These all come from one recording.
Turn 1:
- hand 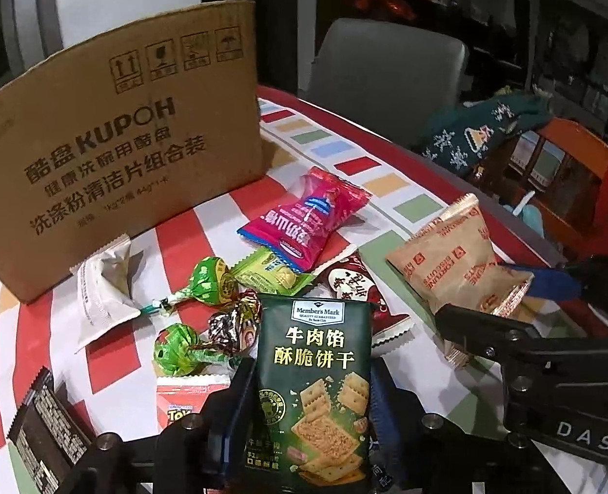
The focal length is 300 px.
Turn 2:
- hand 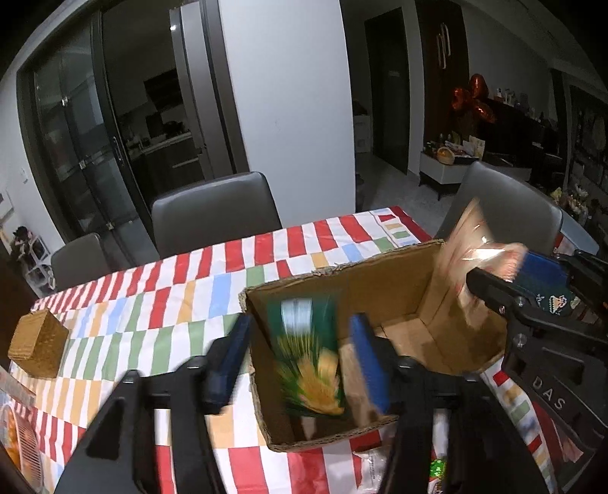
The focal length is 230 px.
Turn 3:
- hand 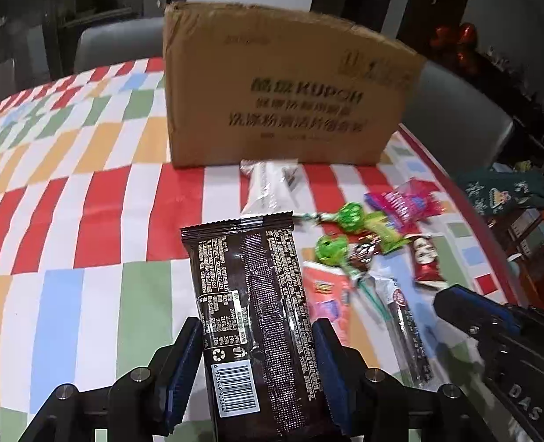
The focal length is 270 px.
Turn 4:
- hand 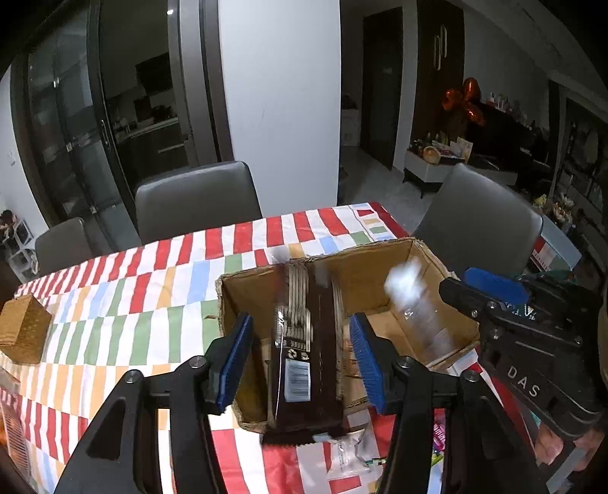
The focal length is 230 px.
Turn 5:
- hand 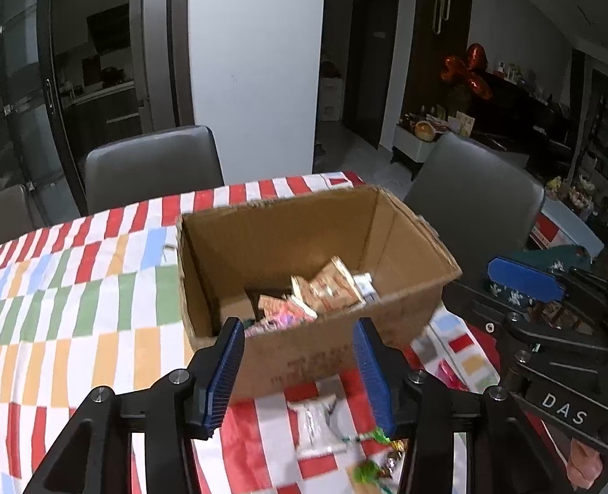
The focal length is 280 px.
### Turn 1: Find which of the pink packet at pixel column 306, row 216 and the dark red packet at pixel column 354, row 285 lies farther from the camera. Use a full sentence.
Of the pink packet at pixel column 306, row 216 and the dark red packet at pixel column 354, row 285, the more remote from the camera is the pink packet.

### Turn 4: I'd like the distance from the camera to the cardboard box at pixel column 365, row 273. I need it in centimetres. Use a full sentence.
Measured from the camera, the cardboard box at pixel column 365, row 273 is 27.6 centimeters away.

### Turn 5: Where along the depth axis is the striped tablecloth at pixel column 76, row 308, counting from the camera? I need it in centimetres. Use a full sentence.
The camera is separated from the striped tablecloth at pixel column 76, row 308 by 32.2 centimeters.

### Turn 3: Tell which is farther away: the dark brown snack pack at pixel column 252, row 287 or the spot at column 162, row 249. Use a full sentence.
Between the dark brown snack pack at pixel column 252, row 287 and the spot at column 162, row 249, the object deeper in the scene is the spot at column 162, row 249.

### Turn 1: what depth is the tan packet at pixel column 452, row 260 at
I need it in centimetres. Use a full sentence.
In camera coordinates, the tan packet at pixel column 452, row 260 has a depth of 13.9 centimeters.

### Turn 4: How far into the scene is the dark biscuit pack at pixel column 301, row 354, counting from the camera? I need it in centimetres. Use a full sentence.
The distance between the lens and the dark biscuit pack at pixel column 301, row 354 is 10.8 centimeters.

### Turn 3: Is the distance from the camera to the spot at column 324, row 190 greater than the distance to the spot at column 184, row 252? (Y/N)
Y

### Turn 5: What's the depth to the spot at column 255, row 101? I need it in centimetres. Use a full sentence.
The spot at column 255, row 101 is at a depth of 116.1 centimeters.

